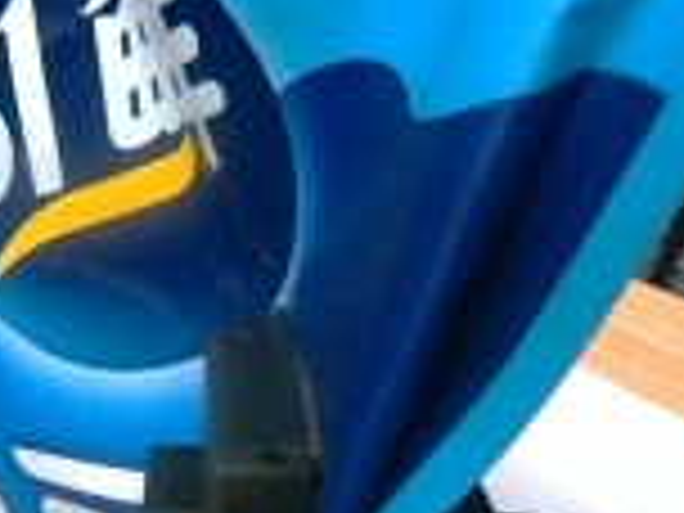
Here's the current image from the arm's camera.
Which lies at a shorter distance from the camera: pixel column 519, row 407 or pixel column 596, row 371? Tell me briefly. Pixel column 519, row 407, I think.
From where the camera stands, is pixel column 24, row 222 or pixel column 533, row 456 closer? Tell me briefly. The nearer one is pixel column 24, row 222.
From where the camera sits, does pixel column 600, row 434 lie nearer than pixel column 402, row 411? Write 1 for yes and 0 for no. 0
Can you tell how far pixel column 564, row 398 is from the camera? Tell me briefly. About 17.5 in.
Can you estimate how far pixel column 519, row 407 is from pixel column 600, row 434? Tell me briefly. It comes to 14.8 in.
